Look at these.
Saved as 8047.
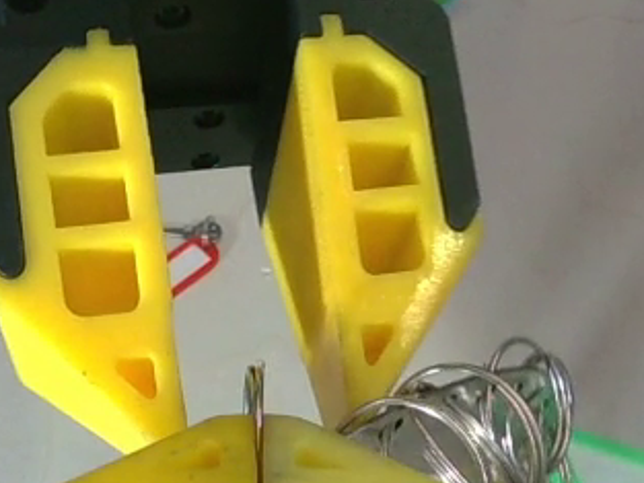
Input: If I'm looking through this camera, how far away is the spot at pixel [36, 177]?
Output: 4.4 inches.
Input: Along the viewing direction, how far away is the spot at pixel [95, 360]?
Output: 4.3 inches.
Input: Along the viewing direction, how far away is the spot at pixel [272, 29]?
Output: 5.9 inches.
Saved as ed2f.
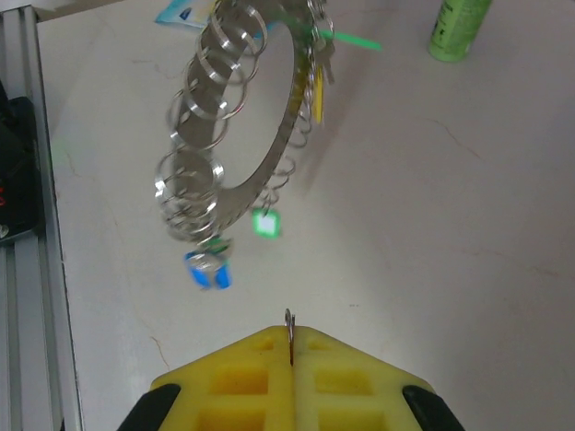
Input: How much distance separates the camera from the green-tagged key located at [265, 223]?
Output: 13.4 inches.
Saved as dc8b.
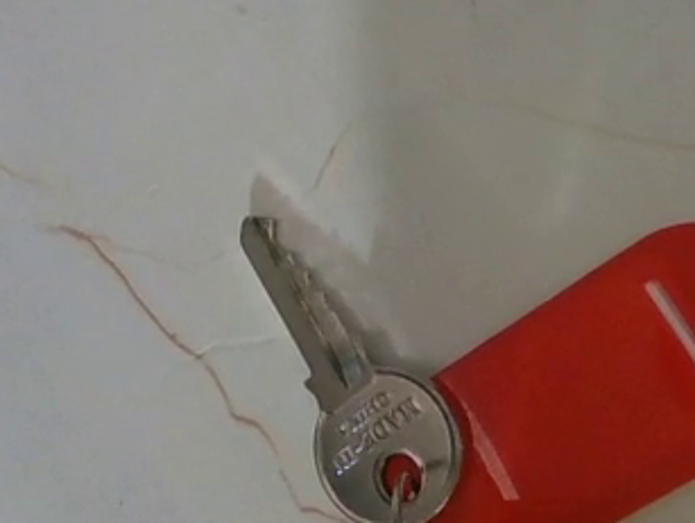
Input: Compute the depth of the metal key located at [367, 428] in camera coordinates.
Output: 3.8 inches.
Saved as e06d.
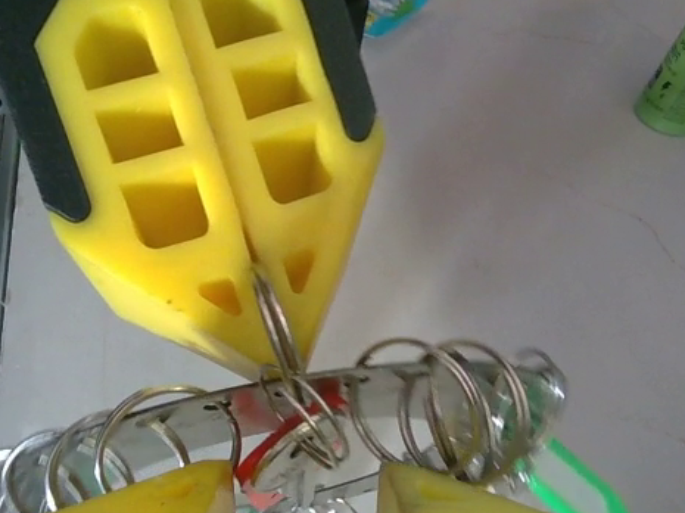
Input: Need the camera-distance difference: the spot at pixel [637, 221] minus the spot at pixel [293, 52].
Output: 12.5 inches.
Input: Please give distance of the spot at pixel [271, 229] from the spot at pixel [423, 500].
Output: 1.7 inches.
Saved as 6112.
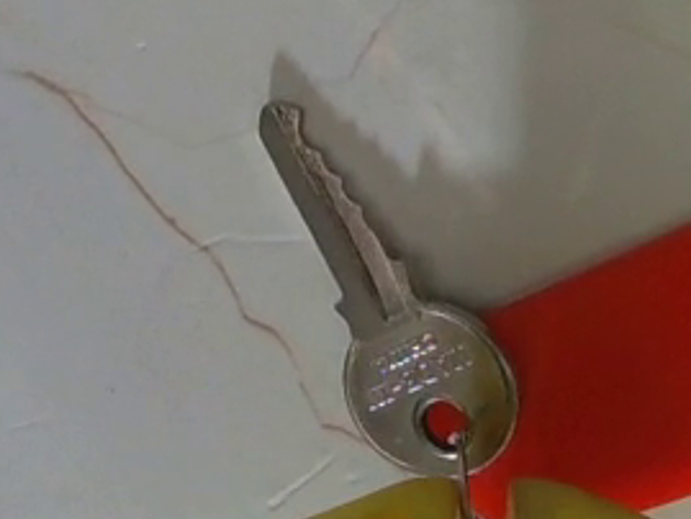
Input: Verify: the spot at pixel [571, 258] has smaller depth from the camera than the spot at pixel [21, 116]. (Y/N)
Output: Y.
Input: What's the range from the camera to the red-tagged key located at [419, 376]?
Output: 3.8 inches.
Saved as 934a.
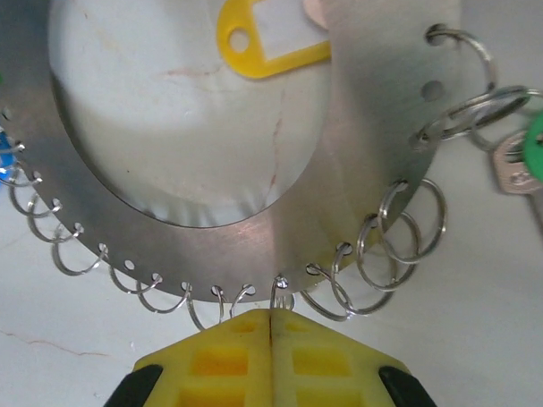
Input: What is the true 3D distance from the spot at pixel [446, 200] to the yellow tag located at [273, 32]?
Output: 2.5 inches.
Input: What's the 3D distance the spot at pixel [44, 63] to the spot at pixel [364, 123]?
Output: 3.9 inches.
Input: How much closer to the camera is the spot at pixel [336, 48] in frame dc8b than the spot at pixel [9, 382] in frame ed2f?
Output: 7.2 inches.
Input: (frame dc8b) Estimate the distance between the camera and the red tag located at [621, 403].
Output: 3.4 inches.
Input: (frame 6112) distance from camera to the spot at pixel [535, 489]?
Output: 3.4 inches.
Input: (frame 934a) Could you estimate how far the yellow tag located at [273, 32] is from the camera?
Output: 3.5 inches.
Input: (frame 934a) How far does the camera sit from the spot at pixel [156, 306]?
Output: 5.5 inches.
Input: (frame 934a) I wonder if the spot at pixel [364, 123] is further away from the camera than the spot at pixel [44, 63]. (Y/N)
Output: N.
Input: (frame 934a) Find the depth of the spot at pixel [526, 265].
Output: 3.7 inches.
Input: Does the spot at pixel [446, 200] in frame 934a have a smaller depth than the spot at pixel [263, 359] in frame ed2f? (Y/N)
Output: N.
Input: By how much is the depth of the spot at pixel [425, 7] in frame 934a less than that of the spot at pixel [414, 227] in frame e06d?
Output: 11.9 inches.
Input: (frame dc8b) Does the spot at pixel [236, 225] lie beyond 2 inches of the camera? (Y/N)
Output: Y.
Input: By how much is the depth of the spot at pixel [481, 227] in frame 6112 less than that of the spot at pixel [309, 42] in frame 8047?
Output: 1.4 inches.
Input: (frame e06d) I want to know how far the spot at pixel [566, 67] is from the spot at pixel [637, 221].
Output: 6.8 inches.
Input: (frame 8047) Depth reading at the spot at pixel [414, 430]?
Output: 4.8 inches.
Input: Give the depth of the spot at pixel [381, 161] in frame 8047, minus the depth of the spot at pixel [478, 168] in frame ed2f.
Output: -9.2 inches.
